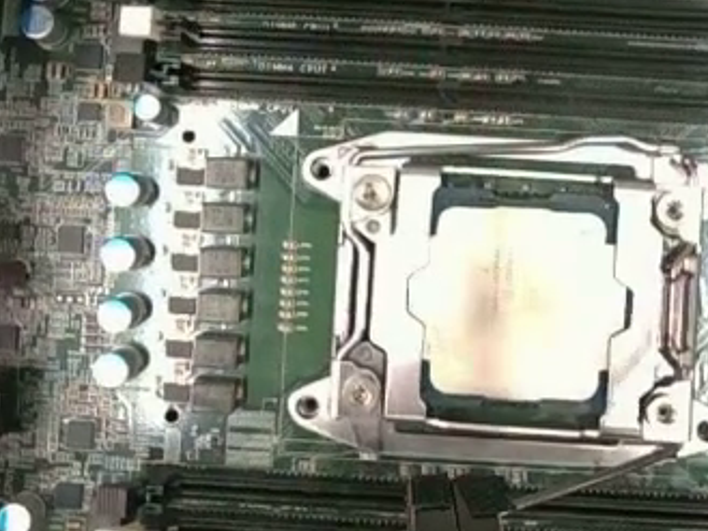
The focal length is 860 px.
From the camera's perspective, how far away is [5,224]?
0.206m

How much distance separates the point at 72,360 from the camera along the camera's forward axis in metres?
0.208

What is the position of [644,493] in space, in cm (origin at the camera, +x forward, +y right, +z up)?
(20.2, 6.8, -5.3)

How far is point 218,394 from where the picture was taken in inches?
7.85

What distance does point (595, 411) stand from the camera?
0.197m

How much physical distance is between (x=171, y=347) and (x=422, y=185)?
0.230 ft

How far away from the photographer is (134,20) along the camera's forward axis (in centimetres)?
18.3

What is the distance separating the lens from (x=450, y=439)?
0.668 feet

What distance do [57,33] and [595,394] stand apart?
0.491ft

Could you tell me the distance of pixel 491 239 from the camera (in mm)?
192

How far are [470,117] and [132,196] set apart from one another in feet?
0.262

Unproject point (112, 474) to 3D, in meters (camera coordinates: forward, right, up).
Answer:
(0.210, -0.057, -0.049)

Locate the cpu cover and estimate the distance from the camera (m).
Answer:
(663, 308), 0.193 m

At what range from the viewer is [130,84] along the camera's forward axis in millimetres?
187

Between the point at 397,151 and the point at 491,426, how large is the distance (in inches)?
2.61

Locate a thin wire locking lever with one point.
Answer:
(582, 484)
